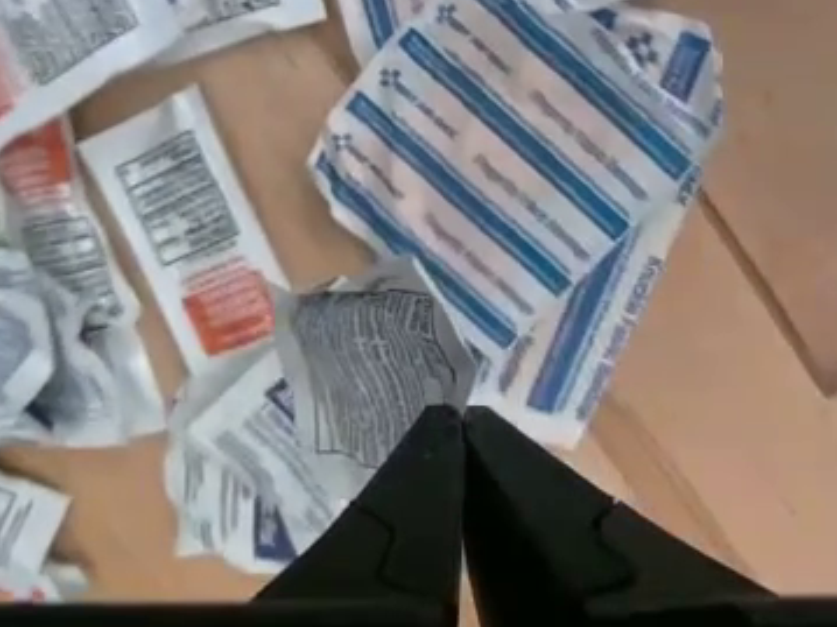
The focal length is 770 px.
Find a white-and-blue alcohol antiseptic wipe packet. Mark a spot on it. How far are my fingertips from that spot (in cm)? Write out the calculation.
Where the fingertips would meet: at (480, 454), depth ≈ 10.9 cm
White-and-blue alcohol antiseptic wipe packet: at (523, 131), depth ≈ 15.4 cm
Forward = object depth - fingertip depth = 15.4 - 10.9 = 4.5 cm
Right of the fingertips ≈ 1.3 cm
Down from the fingertips ≈ -5.7 cm
Distance = √(forward² + right² + down²) = √(4.5² + 1.3² + (-5.7)²) = 7.4 cm
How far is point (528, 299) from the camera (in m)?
0.17
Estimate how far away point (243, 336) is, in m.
0.18
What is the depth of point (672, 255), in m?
0.16
